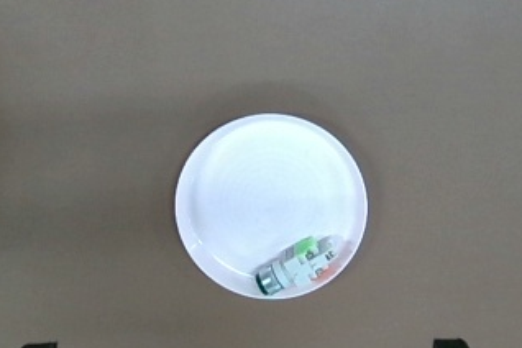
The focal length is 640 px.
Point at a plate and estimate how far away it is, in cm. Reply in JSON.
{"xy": [271, 181], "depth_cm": 62.1}
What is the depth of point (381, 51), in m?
0.601
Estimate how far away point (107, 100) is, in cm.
61.3
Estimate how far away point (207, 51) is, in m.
0.604
